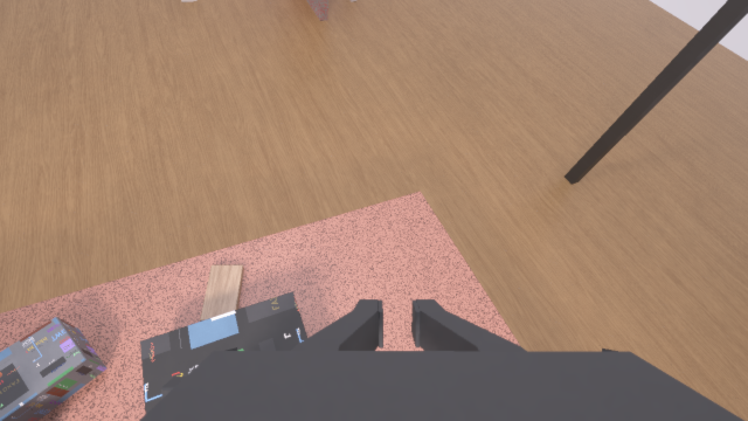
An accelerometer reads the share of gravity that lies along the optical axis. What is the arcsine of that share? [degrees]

54

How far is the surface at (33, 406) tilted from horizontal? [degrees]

89

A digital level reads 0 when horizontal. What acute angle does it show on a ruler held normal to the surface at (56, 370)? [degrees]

89

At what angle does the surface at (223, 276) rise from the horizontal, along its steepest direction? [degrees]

0

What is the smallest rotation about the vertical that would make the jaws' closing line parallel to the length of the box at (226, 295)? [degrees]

85

